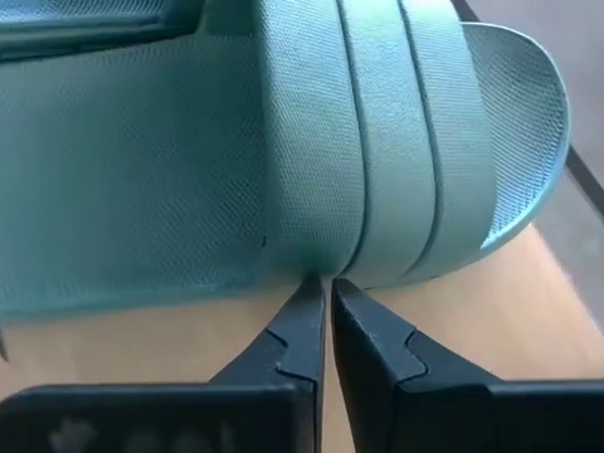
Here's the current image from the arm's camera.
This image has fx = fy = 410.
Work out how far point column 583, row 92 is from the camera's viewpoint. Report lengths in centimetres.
I'd say 141.5 centimetres.
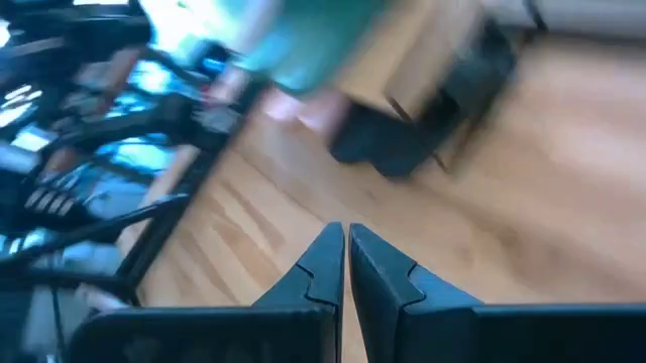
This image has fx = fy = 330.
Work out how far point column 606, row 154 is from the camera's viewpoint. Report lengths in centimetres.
I'd say 32.4 centimetres.
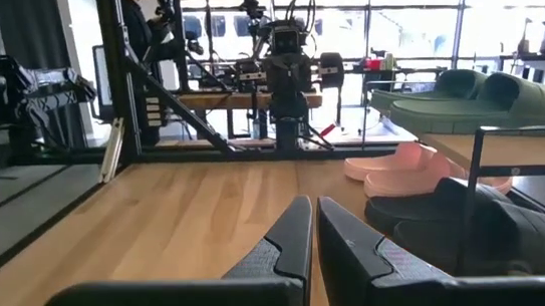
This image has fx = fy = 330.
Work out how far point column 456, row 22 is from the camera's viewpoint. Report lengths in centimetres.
I'd say 423.7 centimetres.
